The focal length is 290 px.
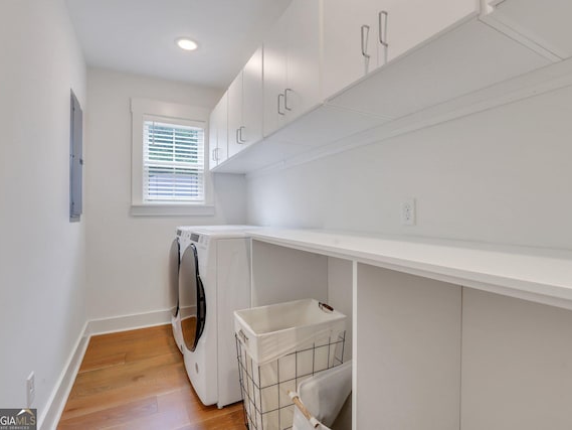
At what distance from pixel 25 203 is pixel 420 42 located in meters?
1.54

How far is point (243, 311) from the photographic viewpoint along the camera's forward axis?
142 cm

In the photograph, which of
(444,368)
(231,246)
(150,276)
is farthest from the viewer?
(150,276)

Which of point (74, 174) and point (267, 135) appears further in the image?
point (74, 174)

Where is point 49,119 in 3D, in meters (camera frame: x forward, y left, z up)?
(1.52, 1.22, 0.49)

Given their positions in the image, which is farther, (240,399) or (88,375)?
(88,375)

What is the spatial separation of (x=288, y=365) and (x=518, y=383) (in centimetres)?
80

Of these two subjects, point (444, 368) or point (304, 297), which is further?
point (304, 297)

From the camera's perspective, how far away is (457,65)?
0.82m

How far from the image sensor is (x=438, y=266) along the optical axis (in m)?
0.60

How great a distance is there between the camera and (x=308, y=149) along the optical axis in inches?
75.2

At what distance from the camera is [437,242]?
1030mm

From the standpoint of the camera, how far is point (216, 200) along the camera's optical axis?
3.13 m

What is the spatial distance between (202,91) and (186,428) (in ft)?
9.55

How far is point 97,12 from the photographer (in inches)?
76.0

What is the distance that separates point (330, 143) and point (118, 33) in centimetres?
180

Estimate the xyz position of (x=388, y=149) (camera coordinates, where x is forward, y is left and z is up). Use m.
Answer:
(1.37, -0.50, 0.31)

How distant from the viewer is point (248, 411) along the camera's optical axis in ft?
4.54

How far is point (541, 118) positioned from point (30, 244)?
1953 mm

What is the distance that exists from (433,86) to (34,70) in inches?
65.0

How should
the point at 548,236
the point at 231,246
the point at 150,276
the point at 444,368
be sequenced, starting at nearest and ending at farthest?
the point at 548,236
the point at 444,368
the point at 231,246
the point at 150,276

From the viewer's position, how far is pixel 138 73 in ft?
9.14

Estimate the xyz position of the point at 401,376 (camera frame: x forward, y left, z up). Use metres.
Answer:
(0.89, -0.36, -0.50)
